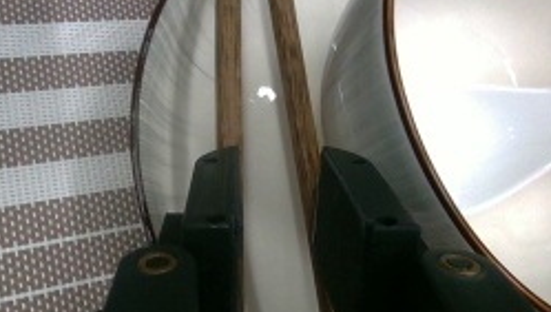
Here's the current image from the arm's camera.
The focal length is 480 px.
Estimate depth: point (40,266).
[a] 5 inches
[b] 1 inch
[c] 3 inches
[a] 5 inches
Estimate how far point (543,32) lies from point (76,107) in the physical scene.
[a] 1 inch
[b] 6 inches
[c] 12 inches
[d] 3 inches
[b] 6 inches
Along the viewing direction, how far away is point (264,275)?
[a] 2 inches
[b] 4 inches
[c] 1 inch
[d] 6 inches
[d] 6 inches
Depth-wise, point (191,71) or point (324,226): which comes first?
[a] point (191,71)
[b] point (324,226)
[b] point (324,226)
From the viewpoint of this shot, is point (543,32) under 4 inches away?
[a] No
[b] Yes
[a] No
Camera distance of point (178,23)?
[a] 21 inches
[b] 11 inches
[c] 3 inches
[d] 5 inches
[d] 5 inches
